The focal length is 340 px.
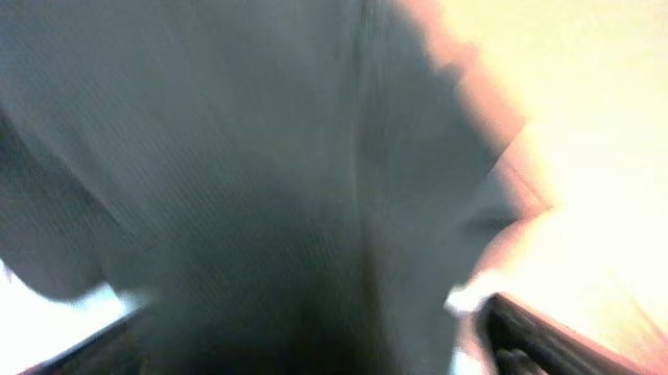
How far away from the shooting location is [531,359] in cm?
7.1

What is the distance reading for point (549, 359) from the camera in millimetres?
64

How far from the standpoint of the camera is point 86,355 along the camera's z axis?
0.198ft

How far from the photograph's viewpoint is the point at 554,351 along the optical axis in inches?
2.50

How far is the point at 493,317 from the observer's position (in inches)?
3.40

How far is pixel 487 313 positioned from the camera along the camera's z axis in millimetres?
89
